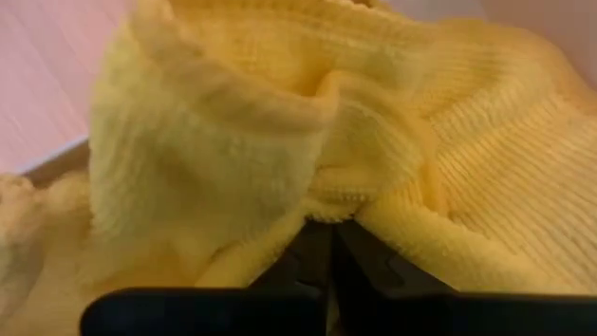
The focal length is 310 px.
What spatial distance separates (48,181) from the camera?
108mm

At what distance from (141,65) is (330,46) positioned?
0.052 meters

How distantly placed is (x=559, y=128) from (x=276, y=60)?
9.5 cm

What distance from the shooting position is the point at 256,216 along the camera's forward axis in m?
0.090

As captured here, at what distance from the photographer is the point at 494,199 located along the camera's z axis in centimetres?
9.5

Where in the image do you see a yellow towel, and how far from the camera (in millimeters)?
[281,121], 81 millimeters

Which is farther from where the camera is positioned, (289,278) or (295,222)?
(295,222)

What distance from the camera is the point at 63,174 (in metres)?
0.109

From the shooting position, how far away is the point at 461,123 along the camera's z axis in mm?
98

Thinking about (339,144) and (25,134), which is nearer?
(339,144)

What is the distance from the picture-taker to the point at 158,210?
0.091m

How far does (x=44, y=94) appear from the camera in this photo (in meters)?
0.109

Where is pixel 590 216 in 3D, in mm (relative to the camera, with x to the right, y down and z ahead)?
(87, 15, 90)

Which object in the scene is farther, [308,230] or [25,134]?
[25,134]

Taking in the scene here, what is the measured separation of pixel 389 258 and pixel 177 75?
6.8cm

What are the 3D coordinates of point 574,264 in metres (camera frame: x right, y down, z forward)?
(0.080, 0.028, 0.088)

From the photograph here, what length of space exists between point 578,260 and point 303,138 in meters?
0.088

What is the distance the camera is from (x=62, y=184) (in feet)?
0.338
